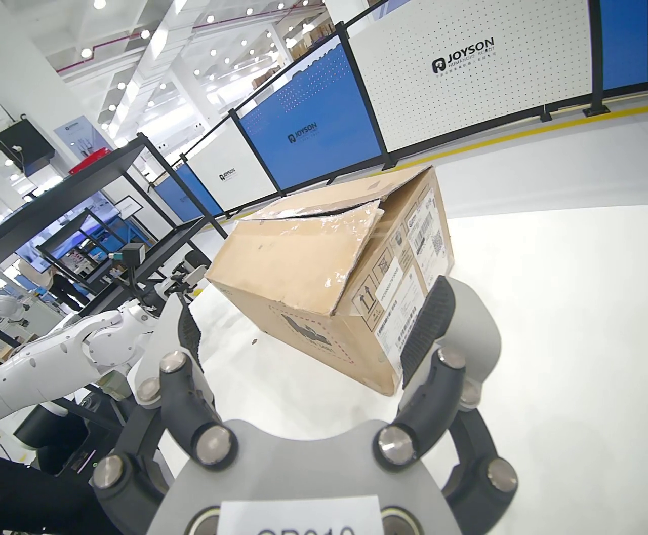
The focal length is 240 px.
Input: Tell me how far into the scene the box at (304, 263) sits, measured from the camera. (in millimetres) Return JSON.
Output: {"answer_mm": 256}
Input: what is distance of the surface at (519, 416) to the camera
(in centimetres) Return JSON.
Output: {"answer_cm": 21.7}
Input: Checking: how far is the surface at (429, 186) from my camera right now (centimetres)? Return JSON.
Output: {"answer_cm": 28.1}
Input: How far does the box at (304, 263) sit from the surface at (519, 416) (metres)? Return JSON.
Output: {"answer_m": 0.251}
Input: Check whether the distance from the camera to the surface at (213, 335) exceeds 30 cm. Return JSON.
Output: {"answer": true}
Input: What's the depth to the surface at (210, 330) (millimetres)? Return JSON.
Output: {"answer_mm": 615}
